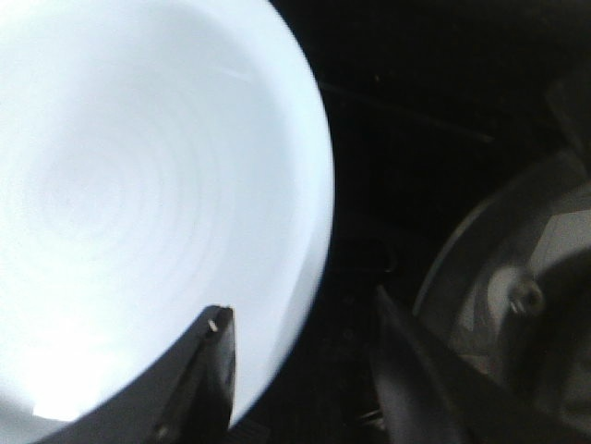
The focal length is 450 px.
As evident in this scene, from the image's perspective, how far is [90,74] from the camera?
0.578ft

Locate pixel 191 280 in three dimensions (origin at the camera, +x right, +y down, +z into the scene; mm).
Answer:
(-36, 25, 162)

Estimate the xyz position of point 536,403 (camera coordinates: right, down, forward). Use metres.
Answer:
(0.068, 0.054, 0.128)

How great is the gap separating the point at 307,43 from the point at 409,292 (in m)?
0.099

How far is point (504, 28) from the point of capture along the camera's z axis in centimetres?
16.5

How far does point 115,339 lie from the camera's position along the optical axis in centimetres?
16.4

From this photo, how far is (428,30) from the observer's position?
0.553ft

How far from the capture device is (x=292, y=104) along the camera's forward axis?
0.152m

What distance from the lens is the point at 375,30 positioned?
17.1cm

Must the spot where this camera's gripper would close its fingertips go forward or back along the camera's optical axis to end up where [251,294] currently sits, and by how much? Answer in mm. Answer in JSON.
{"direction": "forward", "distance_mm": 35}

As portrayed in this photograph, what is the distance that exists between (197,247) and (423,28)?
115 mm

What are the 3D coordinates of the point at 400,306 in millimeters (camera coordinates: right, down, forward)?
(25, 22, 106)

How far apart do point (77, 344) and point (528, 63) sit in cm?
19.0

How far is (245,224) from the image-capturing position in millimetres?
159

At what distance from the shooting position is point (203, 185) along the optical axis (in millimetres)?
167

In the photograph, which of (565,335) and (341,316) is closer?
(565,335)

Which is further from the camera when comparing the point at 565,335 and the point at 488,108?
the point at 488,108

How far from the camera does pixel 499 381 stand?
0.458ft

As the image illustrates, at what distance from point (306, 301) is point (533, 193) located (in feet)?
0.260

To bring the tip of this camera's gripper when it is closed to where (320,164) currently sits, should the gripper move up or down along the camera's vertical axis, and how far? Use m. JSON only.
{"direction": "up", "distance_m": 0.047}

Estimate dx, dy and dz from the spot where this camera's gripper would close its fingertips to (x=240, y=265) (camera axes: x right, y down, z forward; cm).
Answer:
(-2.1, -1.3, 4.0)

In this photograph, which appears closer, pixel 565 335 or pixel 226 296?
pixel 565 335

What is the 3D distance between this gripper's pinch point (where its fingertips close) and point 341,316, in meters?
0.047

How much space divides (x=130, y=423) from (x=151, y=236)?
10.6 cm

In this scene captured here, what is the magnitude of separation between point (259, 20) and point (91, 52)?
70 millimetres
